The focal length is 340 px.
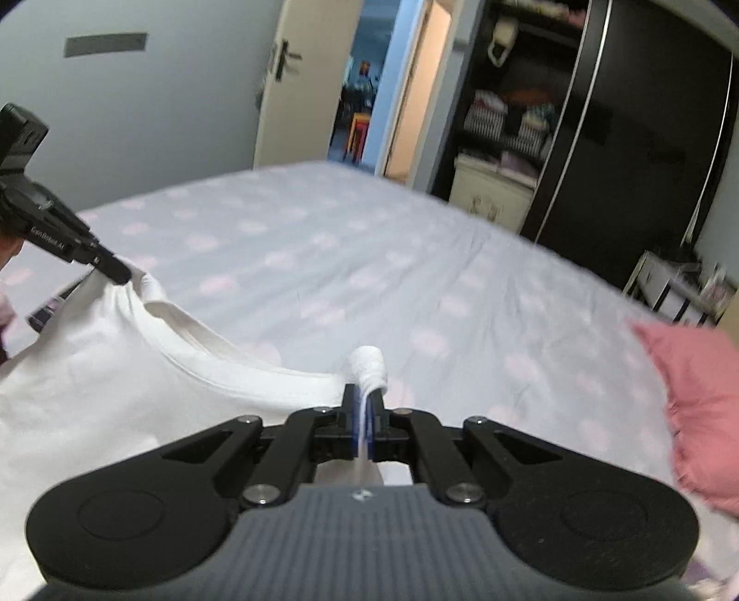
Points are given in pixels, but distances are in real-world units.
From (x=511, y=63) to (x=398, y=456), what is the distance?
8.651 feet

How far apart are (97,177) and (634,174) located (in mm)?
2802

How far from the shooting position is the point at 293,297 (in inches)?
22.33

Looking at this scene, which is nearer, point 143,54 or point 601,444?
point 601,444

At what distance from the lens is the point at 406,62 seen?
8.947ft

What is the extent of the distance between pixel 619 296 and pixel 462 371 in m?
0.92

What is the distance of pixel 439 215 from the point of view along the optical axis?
1138 millimetres

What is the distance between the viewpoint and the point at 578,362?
1.998ft

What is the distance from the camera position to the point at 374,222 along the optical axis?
3.066 feet

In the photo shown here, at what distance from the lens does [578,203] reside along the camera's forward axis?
5.494 ft

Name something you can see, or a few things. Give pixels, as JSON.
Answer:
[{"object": "shirt", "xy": [93, 370]}]

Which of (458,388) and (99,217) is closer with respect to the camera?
(458,388)

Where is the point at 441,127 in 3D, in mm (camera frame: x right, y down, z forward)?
(465, -1152, 1919)

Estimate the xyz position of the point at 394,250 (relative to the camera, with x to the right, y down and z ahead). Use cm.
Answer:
(6.3, -14.3, 81.0)

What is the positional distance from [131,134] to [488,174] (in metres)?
2.08

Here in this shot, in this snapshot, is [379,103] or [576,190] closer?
[576,190]

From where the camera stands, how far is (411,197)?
1247 millimetres

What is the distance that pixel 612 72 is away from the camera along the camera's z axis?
123.4 cm
